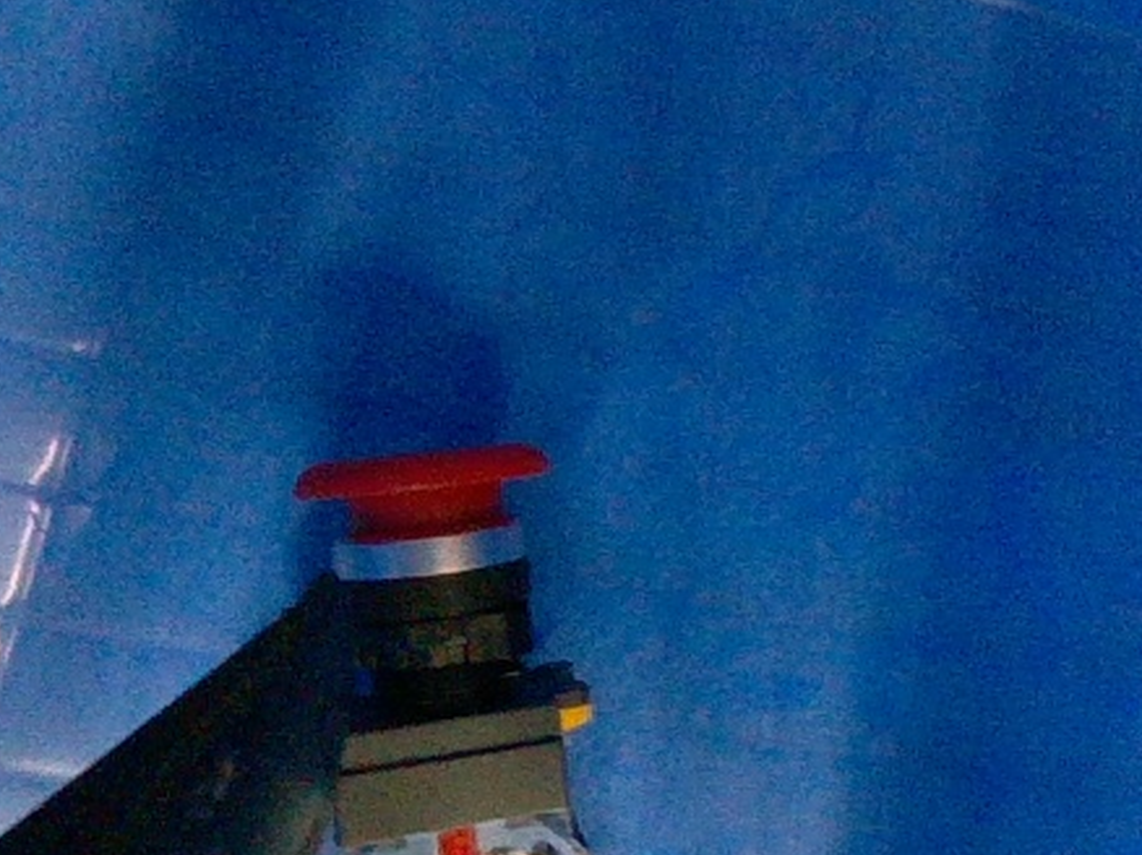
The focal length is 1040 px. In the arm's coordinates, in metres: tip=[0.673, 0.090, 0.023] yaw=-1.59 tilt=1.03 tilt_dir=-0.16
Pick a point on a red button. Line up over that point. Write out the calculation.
Red button: pixel (439, 642)
Spot straight below the gripper: (584, 765)
Offset right in the picture ≈ -0.028 m
Offset up in the picture ≈ 0.011 m
Picture right, in the arm's axes = (cos(yaw), sin(yaw)) = (cos(-1.59), sin(-1.59)) = (-0.019, -1.000)
Picture up, in the arm's axes = (-sin(yaw), cos(yaw)) = (1.000, -0.019)
Move = offset right · picture right + offset up · picture up = -0.028 · (-0.019, -1.000) + 0.011 · (1.000, -0.019) = (0.012, 0.028) m
Goal = tip + move = (0.673, 0.090) + (0.012, 0.028) = (0.685, 0.118) m
Length of the move = √(0.012² + 0.028²) = 0.030 m
Already lined up (within 0.02 m)? 0.030 ≥ 0.02, so no
